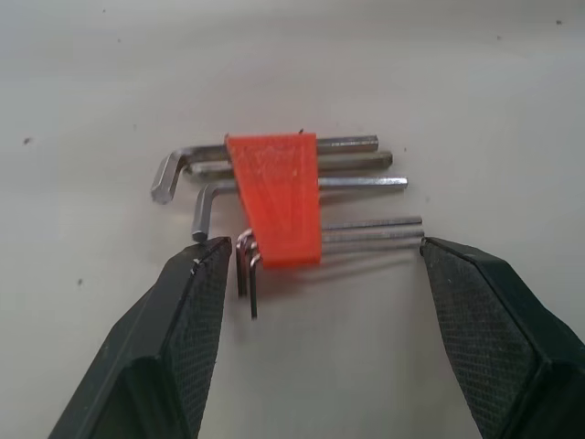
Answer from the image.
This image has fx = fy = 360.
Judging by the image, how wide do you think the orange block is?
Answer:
20 mm
